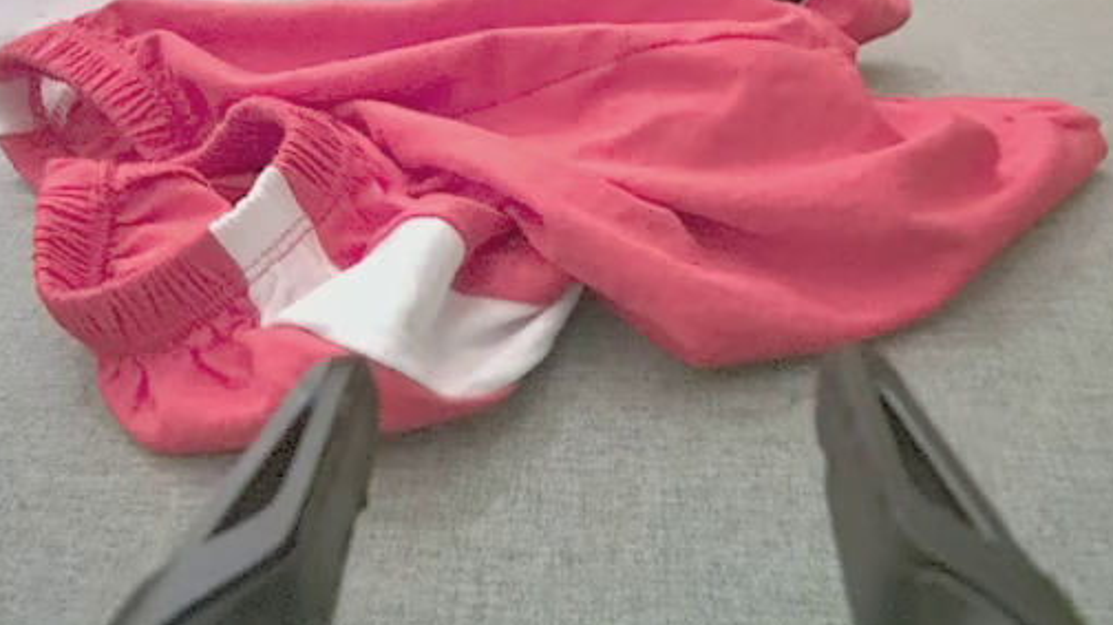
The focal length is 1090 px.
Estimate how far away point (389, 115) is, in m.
0.285
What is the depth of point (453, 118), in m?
0.296
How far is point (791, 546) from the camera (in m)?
0.216
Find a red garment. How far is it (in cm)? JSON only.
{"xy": [347, 175], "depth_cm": 25.9}
